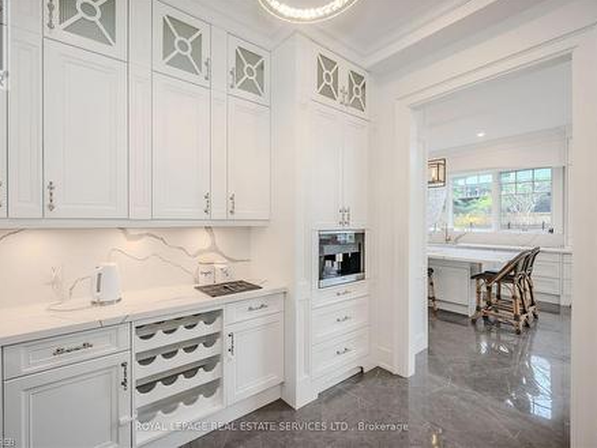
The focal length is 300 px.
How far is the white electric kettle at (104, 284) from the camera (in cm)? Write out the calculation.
Opposite edges: (106, 262), (106, 305)
Real span ≈ 24.8 cm
Apparent span = 305 - 262 = 43 px
Depth = focal length · real span / apparent span = 300 · 24.8 / 43 = 173.0 cm
